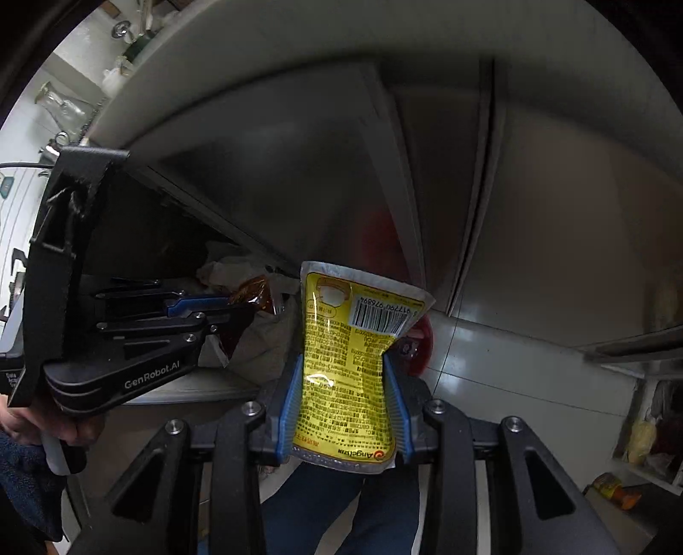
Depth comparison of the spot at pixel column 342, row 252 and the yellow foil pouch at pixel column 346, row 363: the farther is the spot at pixel column 342, row 252.
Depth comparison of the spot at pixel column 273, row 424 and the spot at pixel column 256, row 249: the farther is the spot at pixel column 256, row 249.
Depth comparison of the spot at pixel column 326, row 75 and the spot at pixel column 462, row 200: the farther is the spot at pixel column 462, row 200.
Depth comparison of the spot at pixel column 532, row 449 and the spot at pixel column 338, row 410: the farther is the spot at pixel column 338, row 410.
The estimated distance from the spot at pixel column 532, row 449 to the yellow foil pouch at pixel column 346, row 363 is 8.0 cm.
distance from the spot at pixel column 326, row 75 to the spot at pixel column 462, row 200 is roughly 11.4 cm
